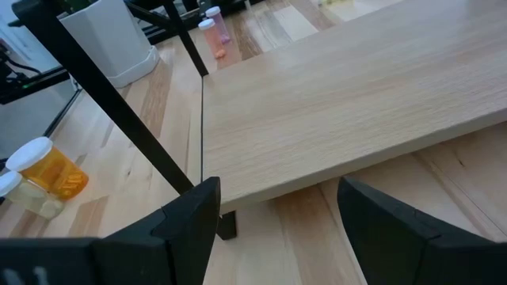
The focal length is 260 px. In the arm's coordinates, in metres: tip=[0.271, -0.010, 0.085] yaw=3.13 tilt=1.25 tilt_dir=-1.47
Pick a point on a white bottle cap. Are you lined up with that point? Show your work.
White bottle cap: pixel (36, 149)
Going straight down, the gripper lands at: (318, 275)
Offset right in the picture ≈ -0.268 m
Offset up in the picture ≈ 0.135 m
Picture right, in the arm's axes = (cos(yaw), sin(yaw)) = (cos(3.13), sin(3.13)) = (-1.000, 0.012)
Picture up, in the arm's axes = (-sin(yaw), cos(yaw)) = (-0.012, -1.000)
Move = offset right · picture right + offset up · picture up = -0.268 · (-1.000, 0.012) + 0.135 · (-0.012, -1.000) = (0.266, -0.138) m
Target = tip + move = (0.271, -0.010) + (0.266, -0.138) = (0.537, -0.148) m
Length of the move = √(0.266² + (-0.138)²) = 0.300 m
Lined up (within 0.02 m)? 0.300 ≥ 0.02, so no
